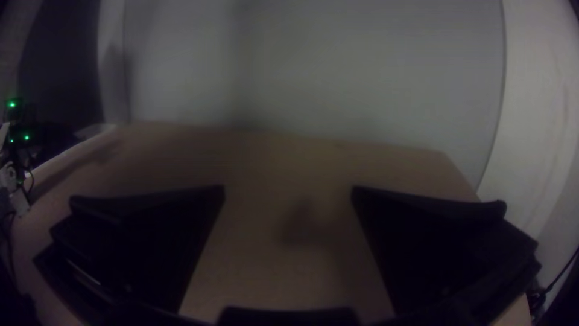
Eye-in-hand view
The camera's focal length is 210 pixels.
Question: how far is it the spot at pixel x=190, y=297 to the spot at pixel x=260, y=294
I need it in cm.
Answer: 7.5 cm.

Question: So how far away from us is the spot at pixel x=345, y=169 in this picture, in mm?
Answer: 410 mm.

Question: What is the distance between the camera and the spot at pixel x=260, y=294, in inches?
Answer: 6.5 in.

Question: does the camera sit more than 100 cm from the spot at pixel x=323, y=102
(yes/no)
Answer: No.

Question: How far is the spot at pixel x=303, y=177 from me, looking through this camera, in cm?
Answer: 38.3 cm.

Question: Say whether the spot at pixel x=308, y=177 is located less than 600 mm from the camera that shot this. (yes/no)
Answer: Yes.

